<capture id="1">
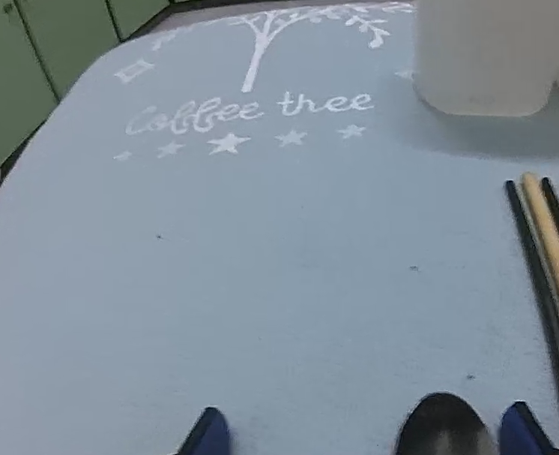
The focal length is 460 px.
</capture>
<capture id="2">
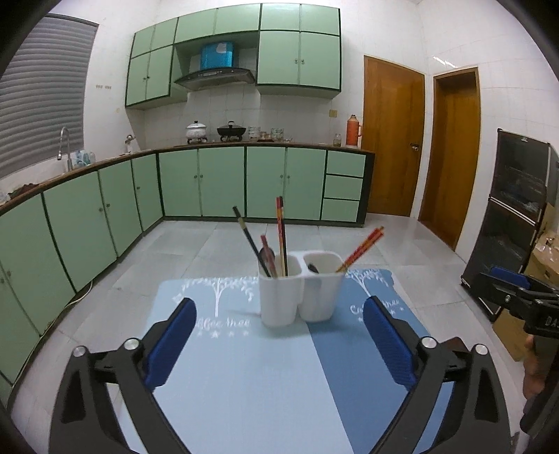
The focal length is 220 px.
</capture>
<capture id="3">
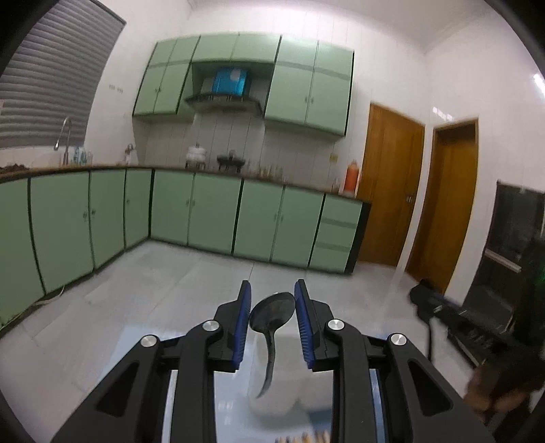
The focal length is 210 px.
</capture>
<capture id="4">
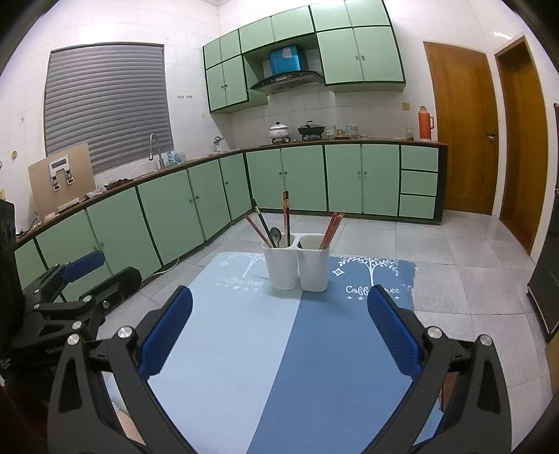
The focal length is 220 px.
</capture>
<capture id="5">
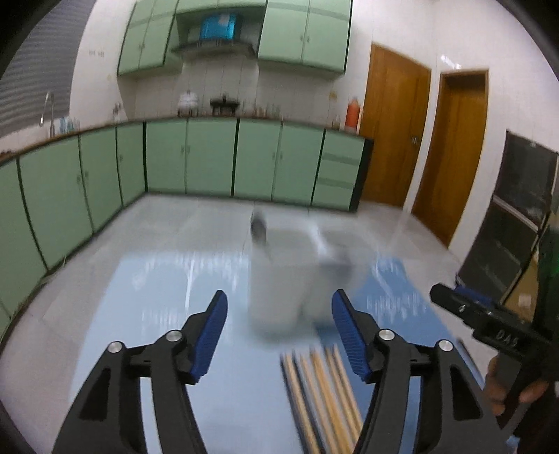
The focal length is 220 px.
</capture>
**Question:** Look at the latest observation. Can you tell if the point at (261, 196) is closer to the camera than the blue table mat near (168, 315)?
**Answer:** No.

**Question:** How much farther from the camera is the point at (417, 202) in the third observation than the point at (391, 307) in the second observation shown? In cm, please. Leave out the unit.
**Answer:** 183.4

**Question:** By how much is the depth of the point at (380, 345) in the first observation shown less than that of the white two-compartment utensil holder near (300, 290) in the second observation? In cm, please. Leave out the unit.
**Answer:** 21.9

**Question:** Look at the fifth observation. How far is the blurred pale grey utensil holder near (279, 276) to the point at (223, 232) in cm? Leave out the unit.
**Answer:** 128.9

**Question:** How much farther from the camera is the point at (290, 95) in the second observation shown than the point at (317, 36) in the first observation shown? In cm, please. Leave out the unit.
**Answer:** 171.3

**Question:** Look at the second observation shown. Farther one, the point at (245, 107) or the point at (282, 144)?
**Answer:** point at (245, 107)

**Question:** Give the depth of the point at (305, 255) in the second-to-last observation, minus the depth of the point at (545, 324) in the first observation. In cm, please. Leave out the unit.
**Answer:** 32.6

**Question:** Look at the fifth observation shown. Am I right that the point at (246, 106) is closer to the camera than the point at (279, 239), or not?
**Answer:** No.

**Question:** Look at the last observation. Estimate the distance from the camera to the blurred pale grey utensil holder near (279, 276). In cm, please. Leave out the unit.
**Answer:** 21.6

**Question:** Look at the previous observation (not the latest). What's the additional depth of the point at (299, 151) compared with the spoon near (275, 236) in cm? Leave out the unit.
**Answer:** 154.2

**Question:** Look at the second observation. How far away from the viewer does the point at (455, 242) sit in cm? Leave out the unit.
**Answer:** 169.1

